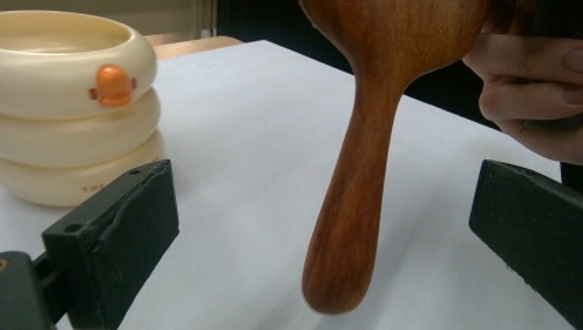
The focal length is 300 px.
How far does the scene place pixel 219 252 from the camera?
19.0 cm

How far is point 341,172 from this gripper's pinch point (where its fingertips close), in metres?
0.011

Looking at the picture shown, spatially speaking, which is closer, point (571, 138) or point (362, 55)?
point (362, 55)

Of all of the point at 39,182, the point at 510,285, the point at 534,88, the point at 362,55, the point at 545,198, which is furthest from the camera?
the point at 510,285

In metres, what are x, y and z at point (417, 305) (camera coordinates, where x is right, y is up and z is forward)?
(0.078, -0.088, 0.185)

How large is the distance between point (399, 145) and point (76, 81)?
0.300 m

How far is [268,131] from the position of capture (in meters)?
0.315

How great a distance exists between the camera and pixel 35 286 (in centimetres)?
4.9

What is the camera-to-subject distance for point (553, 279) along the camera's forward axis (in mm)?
71

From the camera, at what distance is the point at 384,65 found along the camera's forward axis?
0.353 ft

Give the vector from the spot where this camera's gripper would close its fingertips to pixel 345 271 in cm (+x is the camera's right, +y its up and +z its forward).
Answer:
(1.2, -4.0, 0.7)

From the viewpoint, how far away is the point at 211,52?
0.465 metres

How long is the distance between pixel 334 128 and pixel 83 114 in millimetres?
245

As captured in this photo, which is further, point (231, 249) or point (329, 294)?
point (231, 249)

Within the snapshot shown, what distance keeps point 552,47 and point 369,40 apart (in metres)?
0.095

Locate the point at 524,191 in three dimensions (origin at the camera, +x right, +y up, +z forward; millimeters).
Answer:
(61, -7, 77)

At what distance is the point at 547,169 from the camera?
0.344 m

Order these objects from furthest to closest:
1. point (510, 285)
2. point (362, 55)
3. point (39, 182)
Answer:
point (510, 285), point (39, 182), point (362, 55)

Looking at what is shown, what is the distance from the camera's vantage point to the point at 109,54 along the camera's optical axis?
16.1 cm

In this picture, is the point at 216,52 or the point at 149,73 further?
the point at 216,52

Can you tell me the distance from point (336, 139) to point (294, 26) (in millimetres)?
683

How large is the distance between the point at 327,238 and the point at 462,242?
17.0cm

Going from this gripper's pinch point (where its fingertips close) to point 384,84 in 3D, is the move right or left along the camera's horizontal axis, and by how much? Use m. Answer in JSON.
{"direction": "right", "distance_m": 0.024}

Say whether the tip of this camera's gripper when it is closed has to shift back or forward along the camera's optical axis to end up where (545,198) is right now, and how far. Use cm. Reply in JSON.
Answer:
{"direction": "back", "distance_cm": 4.0}

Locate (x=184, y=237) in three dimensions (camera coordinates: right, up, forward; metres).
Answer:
(-0.070, -0.047, 0.195)

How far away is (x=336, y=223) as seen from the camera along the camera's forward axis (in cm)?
11.8

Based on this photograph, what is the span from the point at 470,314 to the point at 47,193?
0.899 ft
